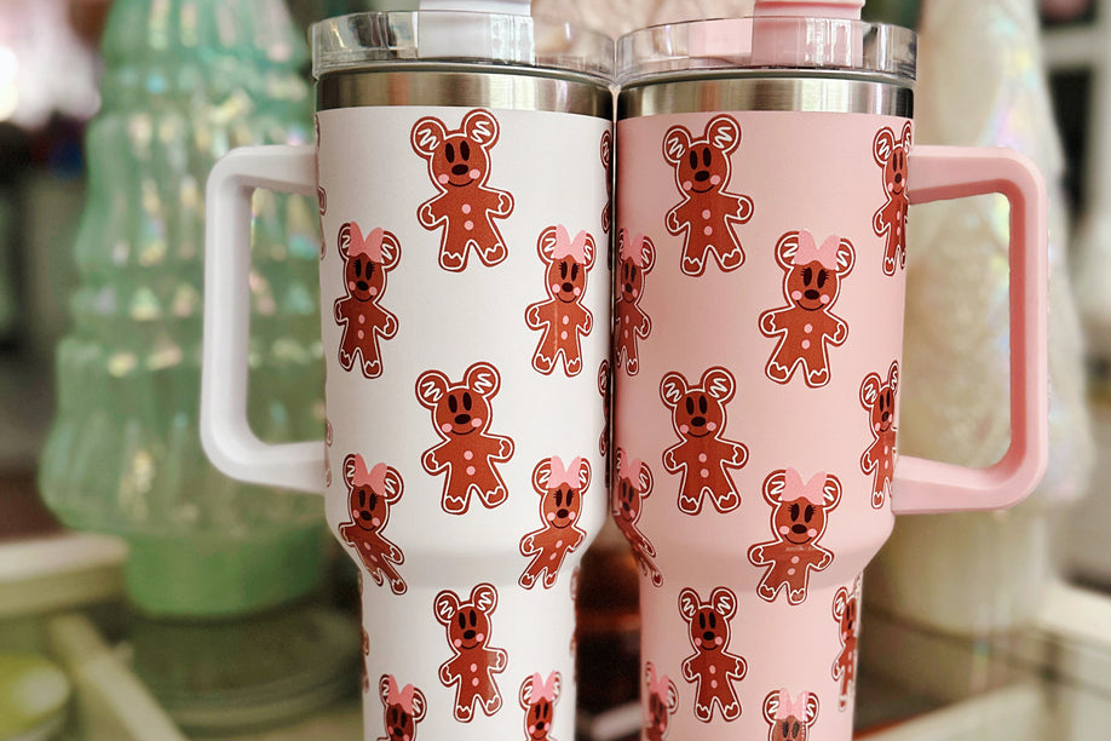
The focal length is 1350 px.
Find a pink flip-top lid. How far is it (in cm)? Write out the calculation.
Position in the image: (775, 40)
Opposite edges: (619, 47), (911, 33)
Span in the image = √((911 − 619)² + (47 − 33)²) = 292 px
Actual span ≈ 9.5 cm
Distance from the camera = focal length × actual span / span in the image = 1350 × 9.5 / 292 = 43.9 cm
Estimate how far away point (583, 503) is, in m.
0.454
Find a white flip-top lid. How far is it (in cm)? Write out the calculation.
Position in the image: (461, 35)
Opposite edges: (310, 30), (610, 40)
Span in the image = √((610 − 310)² + (40 − 30)²) = 300 px
Actual span ≈ 9.6 cm
Distance from the camera = focal length × actual span / span in the image = 1350 × 9.6 / 300 = 43.2 cm
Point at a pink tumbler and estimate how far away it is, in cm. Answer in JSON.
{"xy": [779, 380], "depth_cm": 43.0}
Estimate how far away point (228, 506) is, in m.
0.603
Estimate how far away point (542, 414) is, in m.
0.438
